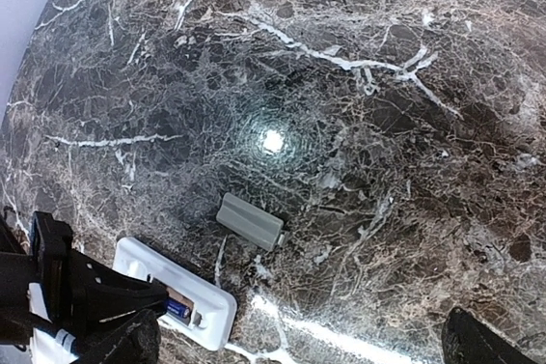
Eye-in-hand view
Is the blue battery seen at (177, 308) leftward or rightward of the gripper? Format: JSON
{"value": "left"}

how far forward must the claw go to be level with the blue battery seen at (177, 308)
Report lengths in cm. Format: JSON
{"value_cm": 9.4}

